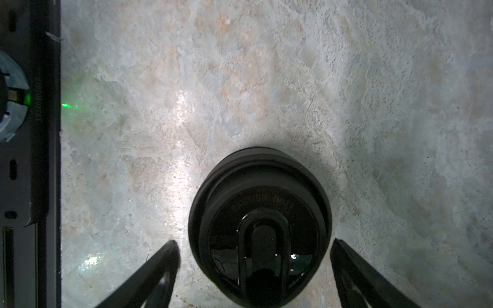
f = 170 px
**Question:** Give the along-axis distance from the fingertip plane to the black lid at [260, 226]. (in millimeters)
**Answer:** 6

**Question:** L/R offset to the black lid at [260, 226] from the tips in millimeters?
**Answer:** 5 right

